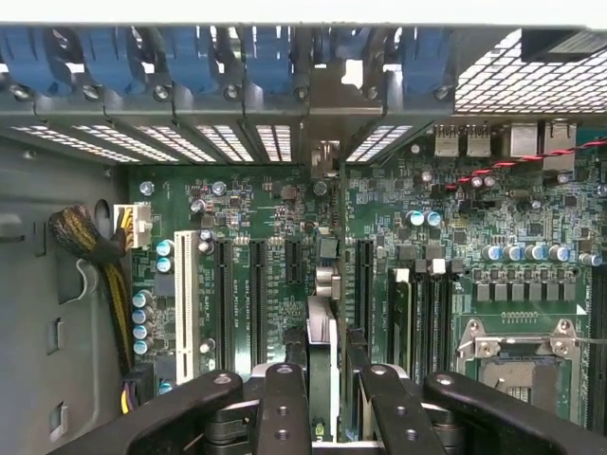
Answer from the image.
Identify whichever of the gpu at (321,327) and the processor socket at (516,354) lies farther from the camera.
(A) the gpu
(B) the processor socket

(B) the processor socket

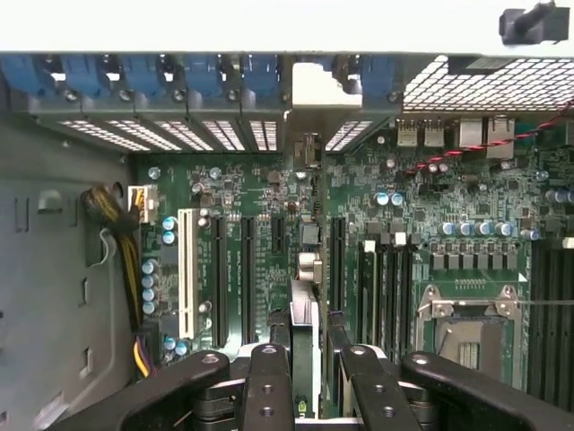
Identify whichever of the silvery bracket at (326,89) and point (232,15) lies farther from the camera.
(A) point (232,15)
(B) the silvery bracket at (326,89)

(B) the silvery bracket at (326,89)

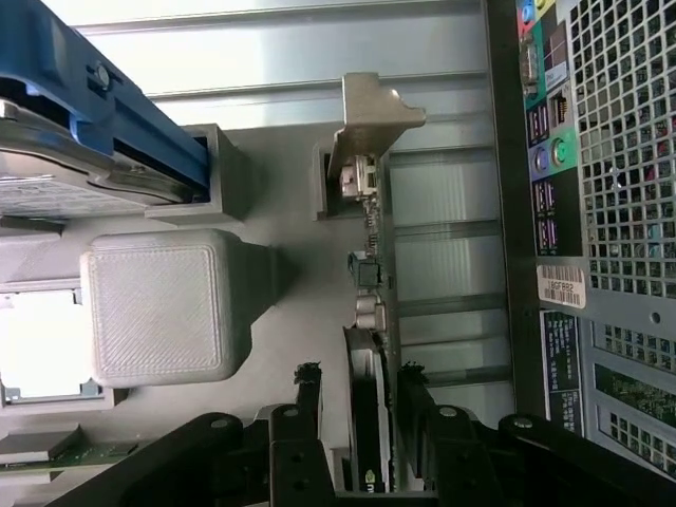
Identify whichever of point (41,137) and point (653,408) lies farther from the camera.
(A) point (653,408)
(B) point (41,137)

(A) point (653,408)

